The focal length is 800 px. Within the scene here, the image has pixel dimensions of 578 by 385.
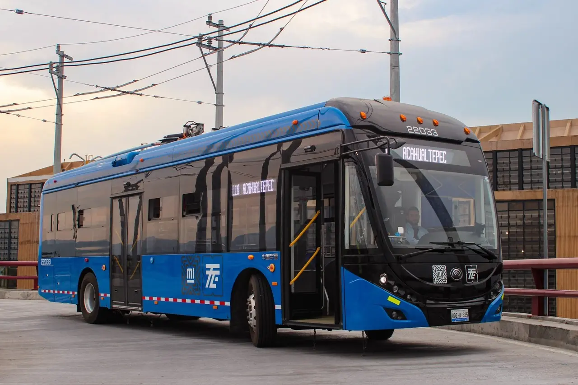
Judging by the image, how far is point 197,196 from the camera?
13.1 meters

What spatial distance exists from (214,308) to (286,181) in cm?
261

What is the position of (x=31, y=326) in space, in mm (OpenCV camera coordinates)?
(-5028, 2617, 15570)

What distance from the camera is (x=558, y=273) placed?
35.2 m

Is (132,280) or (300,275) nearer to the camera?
(300,275)

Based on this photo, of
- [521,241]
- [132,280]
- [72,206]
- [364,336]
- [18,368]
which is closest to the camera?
[18,368]

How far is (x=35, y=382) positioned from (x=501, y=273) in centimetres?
603

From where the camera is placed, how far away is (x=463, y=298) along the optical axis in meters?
10.2

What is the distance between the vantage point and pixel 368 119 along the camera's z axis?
10328 mm

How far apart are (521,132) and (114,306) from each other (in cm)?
3063

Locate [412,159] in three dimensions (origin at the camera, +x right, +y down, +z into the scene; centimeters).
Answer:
(160, -43, 1033)

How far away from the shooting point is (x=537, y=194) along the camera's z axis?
39281 millimetres

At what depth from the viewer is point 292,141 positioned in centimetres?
1104

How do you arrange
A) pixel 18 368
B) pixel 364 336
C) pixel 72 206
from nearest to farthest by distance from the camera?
pixel 18 368 < pixel 364 336 < pixel 72 206

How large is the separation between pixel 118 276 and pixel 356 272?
23.2 ft

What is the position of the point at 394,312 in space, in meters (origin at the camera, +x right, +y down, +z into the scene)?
(1.28, 1.45, 9.66)

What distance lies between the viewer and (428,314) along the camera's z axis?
979cm

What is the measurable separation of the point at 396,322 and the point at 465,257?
1343 millimetres

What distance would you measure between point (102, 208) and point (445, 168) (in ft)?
27.3

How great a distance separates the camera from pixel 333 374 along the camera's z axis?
858 centimetres

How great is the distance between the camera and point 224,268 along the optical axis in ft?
39.7

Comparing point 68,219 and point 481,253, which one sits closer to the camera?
point 481,253

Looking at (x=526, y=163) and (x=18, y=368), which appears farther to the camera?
(x=526, y=163)
